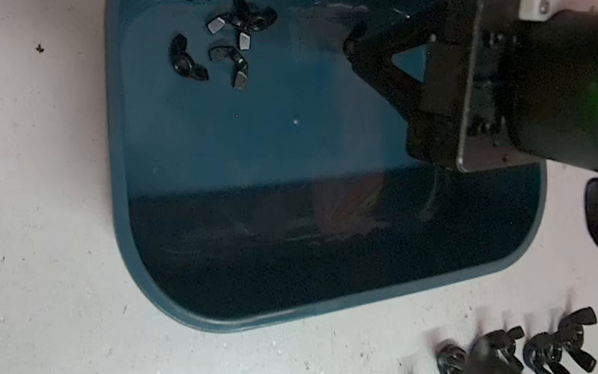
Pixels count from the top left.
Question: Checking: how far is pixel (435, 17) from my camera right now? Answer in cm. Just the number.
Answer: 22.0

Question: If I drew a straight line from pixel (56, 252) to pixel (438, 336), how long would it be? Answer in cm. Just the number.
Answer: 24.3

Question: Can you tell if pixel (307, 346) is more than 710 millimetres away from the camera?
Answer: no

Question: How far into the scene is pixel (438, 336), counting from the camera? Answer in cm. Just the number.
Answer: 36.2

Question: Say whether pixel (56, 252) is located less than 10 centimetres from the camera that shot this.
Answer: no

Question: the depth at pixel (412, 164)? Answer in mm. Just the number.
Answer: 347

